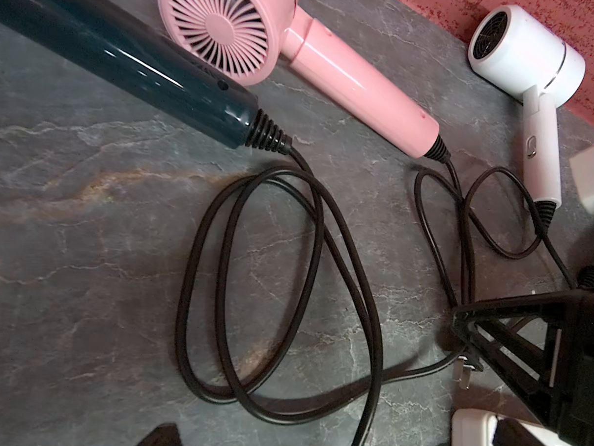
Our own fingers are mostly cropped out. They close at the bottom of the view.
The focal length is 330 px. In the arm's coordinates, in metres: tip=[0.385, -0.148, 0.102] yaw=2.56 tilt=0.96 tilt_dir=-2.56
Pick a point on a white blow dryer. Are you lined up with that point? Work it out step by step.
White blow dryer: pixel (519, 56)
Spot straight below the gripper: (254, 419)
Offset right in the image ≈ 0.234 m
Offset up in the image ≈ 0.312 m
Image right, in the arm's axes = (cos(yaw), sin(yaw)) = (cos(2.56), sin(2.56)) = (-0.836, 0.549)
Image up, in the arm's axes = (-sin(yaw), cos(yaw)) = (-0.549, -0.836)
Move = offset right × image right + offset up × image up = 0.234 × (-0.836, 0.549) + 0.312 × (-0.549, -0.836) = (-0.367, -0.132) m
Goal = tip + move = (0.385, -0.148) + (-0.367, -0.132) = (0.018, -0.280) m
Length of the move = √((-0.367)² + (-0.132)²) = 0.390 m
Lined up (within 0.02 m)? 0.390 ≥ 0.02, so no
